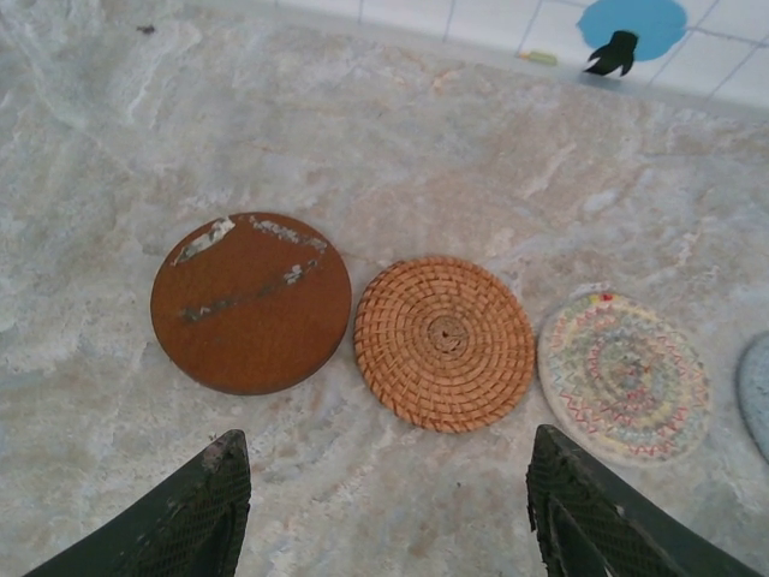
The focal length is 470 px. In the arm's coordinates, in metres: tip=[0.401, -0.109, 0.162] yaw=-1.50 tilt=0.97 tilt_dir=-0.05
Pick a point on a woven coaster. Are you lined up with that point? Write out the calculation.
Woven coaster: pixel (626, 387)
Going straight down, the gripper lands at: (337, 500)
Error right in the picture ≈ 0.165 m
Error up in the picture ≈ 0.061 m
Picture right, in the arm's axes = (cos(yaw), sin(yaw)) = (cos(-1.50), sin(-1.50)) = (0.071, -0.997)
Picture up, in the arm's axes = (-sin(yaw), cos(yaw)) = (0.997, 0.071)
Move = error right × picture right + error up × picture up = 0.165 × (0.071, -0.997) + 0.061 × (0.997, 0.071) = (0.073, -0.160) m
New position = tip + move = (0.401, -0.109) + (0.073, -0.160) = (0.474, -0.269) m
Length of the move = √(0.073² + (-0.160)²) = 0.176 m
Lined up (within 0.02 m)? 0.176 ≥ 0.02, so no
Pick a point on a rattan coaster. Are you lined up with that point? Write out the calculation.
Rattan coaster: pixel (445, 339)
Going straight down, the gripper lands at: (337, 500)
Error right in the picture ≈ 0.058 m
Error up in the picture ≈ 0.086 m
Picture right, in the arm's axes = (cos(yaw), sin(yaw)) = (cos(-1.50), sin(-1.50)) = (0.071, -0.997)
Picture up, in the arm's axes = (-sin(yaw), cos(yaw)) = (0.997, 0.071)
Move = error right × picture right + error up × picture up = 0.058 × (0.071, -0.997) + 0.086 × (0.997, 0.071) = (0.090, -0.052) m
New position = tip + move = (0.401, -0.109) + (0.090, -0.052) = (0.491, -0.161) m
Length of the move = √(0.090² + (-0.052)²) = 0.104 m
Lined up (within 0.02 m)? 0.104 ≥ 0.02, so no
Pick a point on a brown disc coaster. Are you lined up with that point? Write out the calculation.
Brown disc coaster: pixel (252, 297)
Going straight down, the gripper lands at: (337, 500)
Error right in the picture ≈ -0.052 m
Error up in the picture ≈ 0.102 m
Picture right, in the arm's axes = (cos(yaw), sin(yaw)) = (cos(-1.50), sin(-1.50)) = (0.071, -0.997)
Picture up, in the arm's axes = (-sin(yaw), cos(yaw)) = (0.997, 0.071)
Move = error right × picture right + error up × picture up = -0.052 × (0.071, -0.997) + 0.102 × (0.997, 0.071) = (0.098, 0.059) m
New position = tip + move = (0.401, -0.109) + (0.098, 0.059) = (0.499, -0.050) m
Length of the move = √(0.098² + 0.059²) = 0.114 m
Lined up (within 0.02 m)? 0.114 ≥ 0.02, so no
